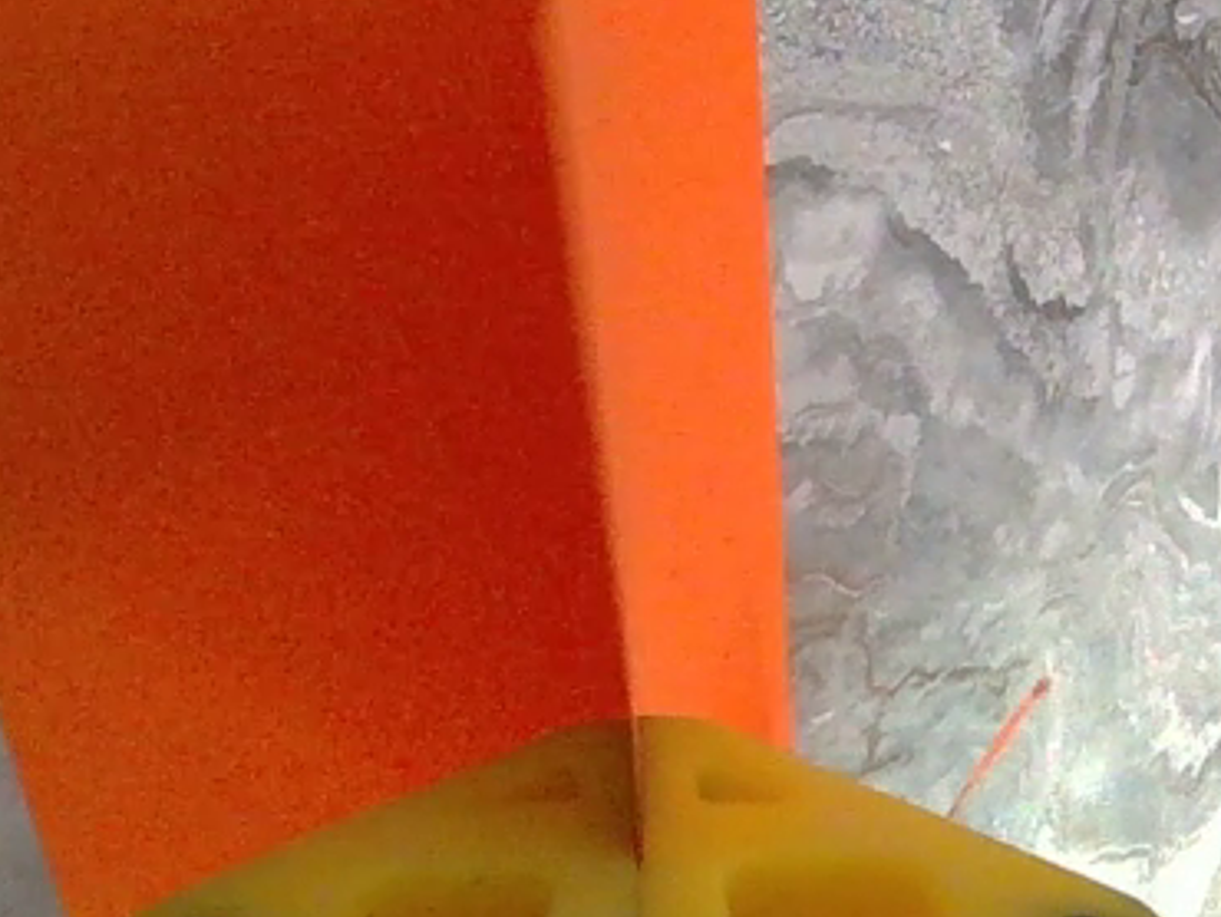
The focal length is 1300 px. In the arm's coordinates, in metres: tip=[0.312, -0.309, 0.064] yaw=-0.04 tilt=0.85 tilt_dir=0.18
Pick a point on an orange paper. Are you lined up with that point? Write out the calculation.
Orange paper: at (308, 252)
Going straight down, the gripper lands at: (390, 655)
Gap right in the image ≈ -0.005 m
Gap up in the image ≈ 0.037 m
Image right, in the arm's axes = (cos(yaw), sin(yaw)) = (cos(-0.04), sin(-0.04)) = (0.999, -0.040)
Image up, in the arm's axes = (-sin(yaw), cos(yaw)) = (0.040, 0.999)
Move = gap right * image right + gap up * image up = -0.005 * (0.999, -0.040) + 0.037 * (0.040, 0.999) = (-0.004, 0.037) m
Target = tip + move = (0.312, -0.309) + (-0.004, 0.037) = (0.308, -0.272) m
Distance to move = sqrt((-0.004)^2 + 0.037^2) = 0.037 m
Lined up (within 0.02 m)? 0.037 >= 0.02, so no
